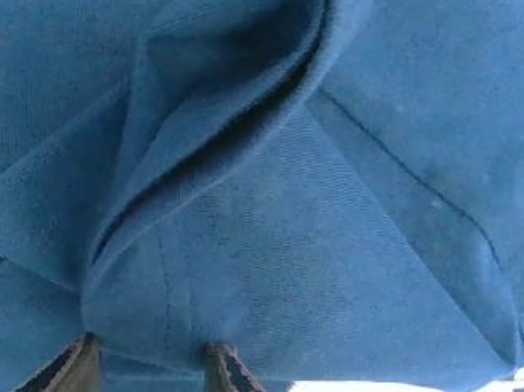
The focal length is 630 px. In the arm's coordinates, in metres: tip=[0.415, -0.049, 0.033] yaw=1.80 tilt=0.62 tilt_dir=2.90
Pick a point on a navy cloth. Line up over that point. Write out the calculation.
Navy cloth: pixel (331, 134)
Going straight down, the gripper lands at: (143, 347)
Gap right in the picture ≈ 0.048 m
Gap up in the picture ≈ 0.049 m
Picture right, in the arm's axes = (cos(yaw), sin(yaw)) = (cos(1.80), sin(1.80)) = (-0.227, 0.974)
Picture up, in the arm's axes = (-sin(yaw), cos(yaw)) = (-0.974, -0.227)
Move = gap right * picture right + gap up * picture up = 0.048 * (-0.227, 0.974) + 0.049 * (-0.974, -0.227) = (-0.059, 0.036) m
Target = tip + move = (0.415, -0.049) + (-0.059, 0.036) = (0.356, -0.013) m
Distance to move = sqrt((-0.059)^2 + 0.036^2) = 0.069 m
Lined up already (within 0.02 m)? 0.069 >= 0.02, so no
